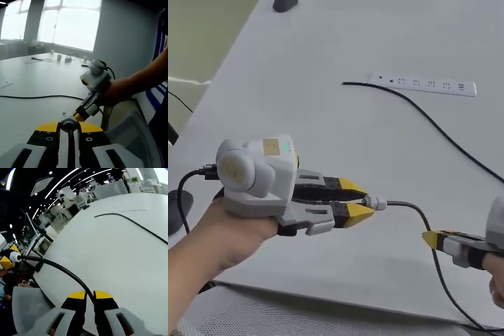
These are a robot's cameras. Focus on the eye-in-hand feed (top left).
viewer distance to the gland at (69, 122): 117mm.
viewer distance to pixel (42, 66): 959mm.
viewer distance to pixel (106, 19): 1966mm.
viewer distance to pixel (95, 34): 2222mm.
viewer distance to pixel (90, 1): 1896mm.
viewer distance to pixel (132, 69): 2220mm.
